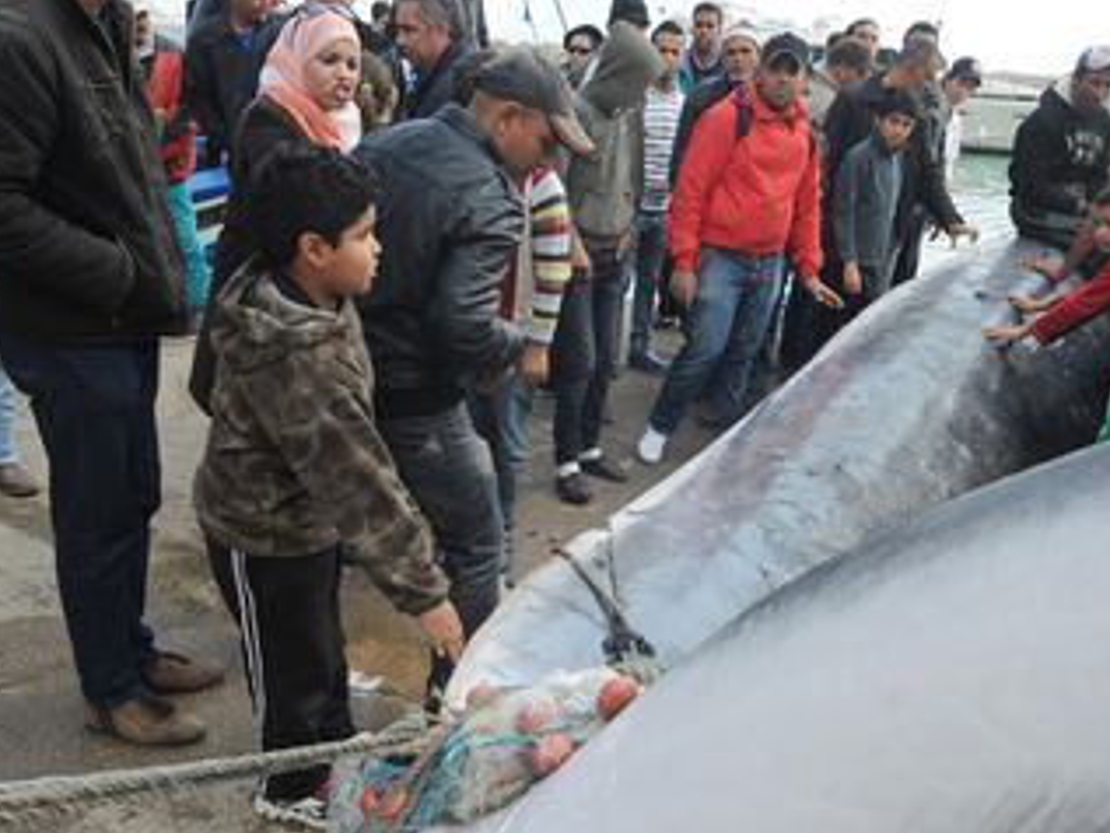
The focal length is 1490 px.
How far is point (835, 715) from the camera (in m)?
1.508
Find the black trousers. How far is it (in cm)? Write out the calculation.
Position in the image: (288, 652)
Edges: (271, 554), (313, 792)
Size in the image = √((313 - 271)² + (792 - 554)²) = 242 px
Actual size ≈ 50.1 cm
Distance = focal length · actual size / size in the image = 1490 · 50.1 / 242 = 308.5 cm
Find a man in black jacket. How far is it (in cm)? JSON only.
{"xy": [82, 253], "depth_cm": 305.5}
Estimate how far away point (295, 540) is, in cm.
294.7
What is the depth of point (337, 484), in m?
2.828
